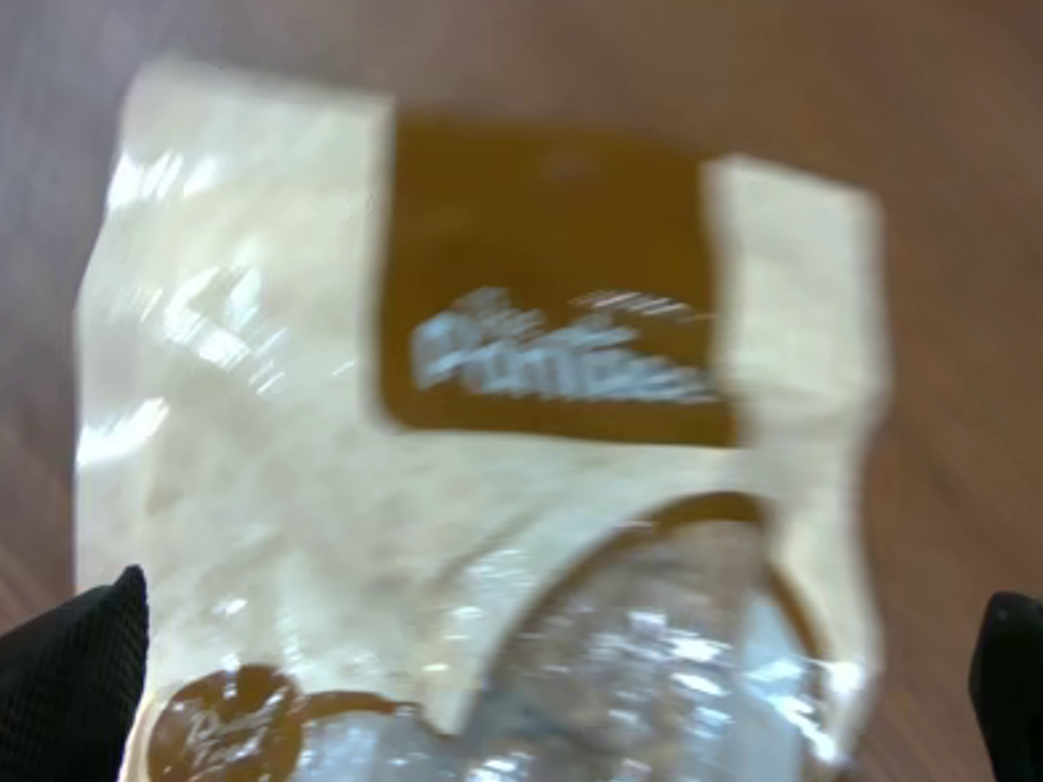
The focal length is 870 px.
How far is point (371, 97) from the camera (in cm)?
17.9
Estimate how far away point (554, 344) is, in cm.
17.9
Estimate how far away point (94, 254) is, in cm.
16.0
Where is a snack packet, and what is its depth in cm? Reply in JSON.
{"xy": [480, 347], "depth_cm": 17.5}
